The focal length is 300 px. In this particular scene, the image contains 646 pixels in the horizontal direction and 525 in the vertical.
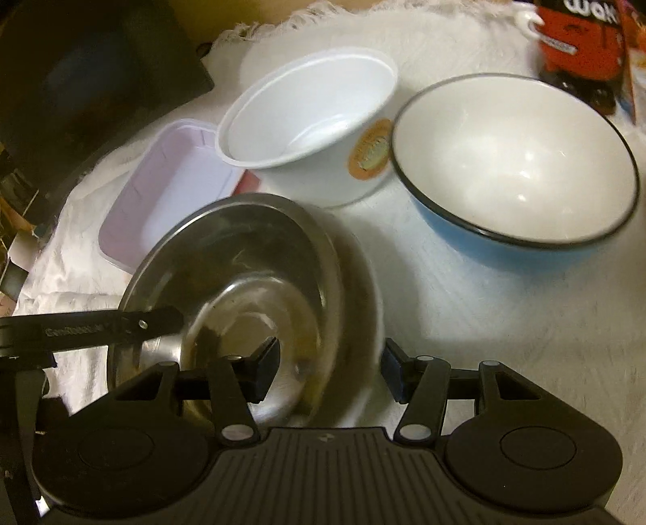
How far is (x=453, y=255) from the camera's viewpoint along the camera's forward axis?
179mm

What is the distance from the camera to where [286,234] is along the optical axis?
0.481ft

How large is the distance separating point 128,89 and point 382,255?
397 mm

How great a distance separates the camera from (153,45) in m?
0.229

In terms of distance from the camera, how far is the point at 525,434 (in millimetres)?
49

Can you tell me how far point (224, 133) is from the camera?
0.219m

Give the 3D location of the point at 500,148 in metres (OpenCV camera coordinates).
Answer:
(0.118, -0.085, 0.167)

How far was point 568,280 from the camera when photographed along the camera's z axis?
14.0 cm

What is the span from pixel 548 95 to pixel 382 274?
0.166m

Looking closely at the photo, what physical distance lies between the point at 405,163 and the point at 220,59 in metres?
0.324

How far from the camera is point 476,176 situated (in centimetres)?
19.3

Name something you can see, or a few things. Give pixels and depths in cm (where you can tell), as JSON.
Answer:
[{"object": "white plate", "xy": [370, 323]}, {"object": "white tub", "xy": [315, 121], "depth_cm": 27.7}, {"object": "blue bowl", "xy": [513, 170], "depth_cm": 17.7}]

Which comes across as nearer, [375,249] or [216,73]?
[375,249]

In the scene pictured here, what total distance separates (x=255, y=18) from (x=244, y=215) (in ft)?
1.134

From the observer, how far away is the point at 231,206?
15.5 centimetres

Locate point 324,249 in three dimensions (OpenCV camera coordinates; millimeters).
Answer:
(-1, -10, 124)

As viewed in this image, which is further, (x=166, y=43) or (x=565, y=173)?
(x=166, y=43)

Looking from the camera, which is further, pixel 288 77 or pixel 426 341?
pixel 288 77
